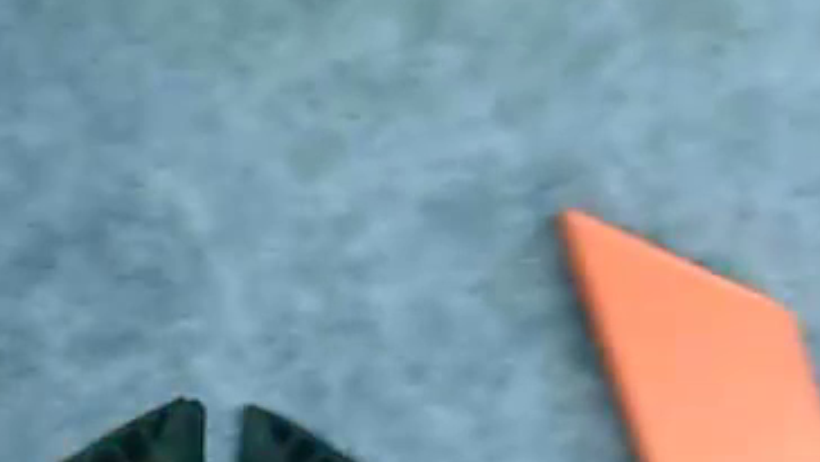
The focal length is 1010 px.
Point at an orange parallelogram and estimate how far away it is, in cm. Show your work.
Location: (717, 411)
Opposite edges: (634, 445), (815, 383)
Span in pixels = sqrt((815 - 634)^2 + (445 - 383)^2) = 191 px
Actual span ≈ 2.8 cm
Depth = focal length * actual span / span in pixels = 1010 * 2.8 / 191 = 14.8 cm
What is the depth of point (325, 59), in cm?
15.5
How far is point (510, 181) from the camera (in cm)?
15.4
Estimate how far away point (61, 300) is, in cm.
15.9
